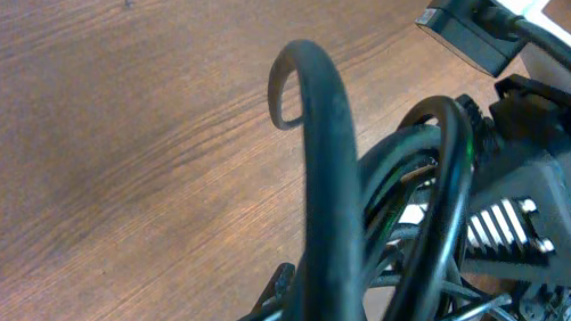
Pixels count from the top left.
[request] What's the depth of the spot at pixel (47, 288) in this frame?
[1] 11.9 in [2] 5.4 in
[reply] 1
[request] What's the depth of the spot at pixel (280, 150) in this frame?
[1] 15.3 in [2] 30.0 in
[reply] 1
[request] What's the depth of the spot at pixel (72, 114) in this frame?
[1] 30.4 in [2] 20.4 in [3] 9.1 in [4] 13.6 in
[reply] 4
[request] What's the depth of the spot at pixel (498, 186) in this frame?
[1] 2.9 in [2] 0.8 in [3] 1.5 in [4] 5.6 in
[reply] 4
[request] What's the depth of the spot at pixel (244, 183) in this frame?
[1] 23.7 in [2] 14.5 in
[reply] 2
[request] What's the depth of the spot at pixel (562, 172) in this frame?
[1] 5.1 in [2] 2.5 in
[reply] 1
[request] Estimate the real-world distance between the spot at pixel (72, 114) and the spot at pixel (280, 150).
[1] 4.0 in [2] 2.1 in [3] 7.7 in
[reply] 3
[request] Please report the distance between the lens and the spot at pixel (236, 255).
[1] 6.3 in [2] 13.7 in [3] 2.9 in [4] 29.9 in
[reply] 2
